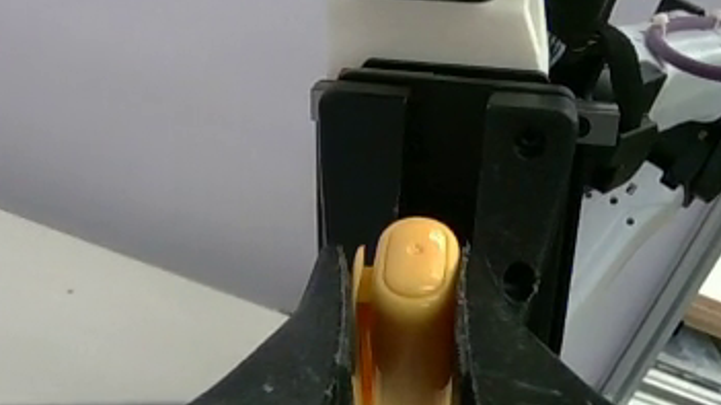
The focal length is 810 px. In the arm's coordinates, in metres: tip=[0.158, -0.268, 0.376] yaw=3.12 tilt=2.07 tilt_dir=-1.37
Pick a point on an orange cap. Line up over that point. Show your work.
Orange cap: pixel (415, 327)
Going straight down, the gripper lands: below the image
Gap right in the image ≈ 0.000 m
Gap up in the image ≈ -0.023 m (as if seen from straight overhead; perspective puts the point's pixel above the landing spot)
Image right, in the arm's axes = (cos(yaw), sin(yaw)) = (cos(3.12), sin(3.12)) = (-1.000, 0.022)
Image up, in the arm's axes = (-sin(yaw), cos(yaw)) = (-0.022, -1.000)
Move = gap right × image right + gap up × image up = 0.000 × (-1.000, 0.022) + (-0.023) × (-0.022, -1.000) = (0.001, 0.023) m
Target = tip + move = (0.158, -0.268) + (0.001, 0.023) = (0.159, -0.245) m
Length of the move = √(0.001² + 0.023²) = 0.023 m
Lined up already (within 0.02 m)? 0.023 ≥ 0.02, so no
